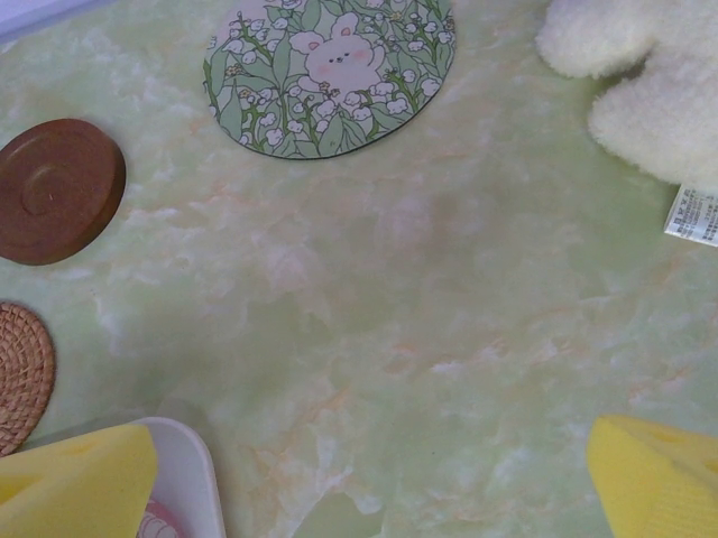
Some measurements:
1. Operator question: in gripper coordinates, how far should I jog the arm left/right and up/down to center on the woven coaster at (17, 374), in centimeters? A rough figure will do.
left 21 cm, then down 10 cm
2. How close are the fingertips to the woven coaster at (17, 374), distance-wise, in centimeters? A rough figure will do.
approx. 27 cm
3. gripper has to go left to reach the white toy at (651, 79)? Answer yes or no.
no
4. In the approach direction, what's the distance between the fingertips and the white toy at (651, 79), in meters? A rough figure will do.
approx. 0.16 m
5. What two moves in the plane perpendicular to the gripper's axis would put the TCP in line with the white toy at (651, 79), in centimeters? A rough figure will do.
right 14 cm, then up 7 cm
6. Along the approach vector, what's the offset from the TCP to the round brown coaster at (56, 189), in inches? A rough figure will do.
approx. 9 in
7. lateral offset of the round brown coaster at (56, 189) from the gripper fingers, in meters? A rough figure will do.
left 0.21 m
